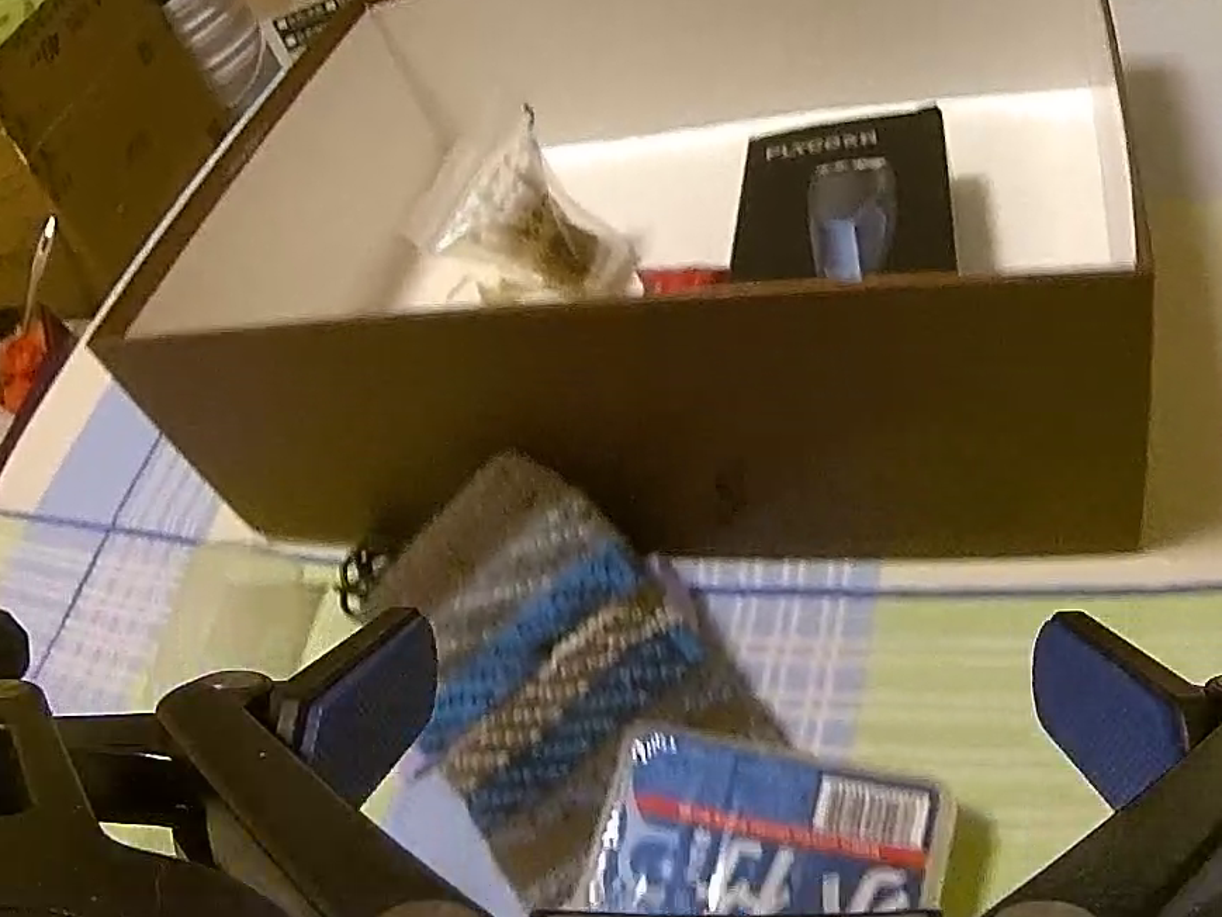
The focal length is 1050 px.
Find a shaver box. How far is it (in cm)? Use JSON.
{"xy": [835, 203], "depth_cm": 36.7}
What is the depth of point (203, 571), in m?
0.400
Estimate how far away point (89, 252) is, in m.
1.093
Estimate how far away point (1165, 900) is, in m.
0.059
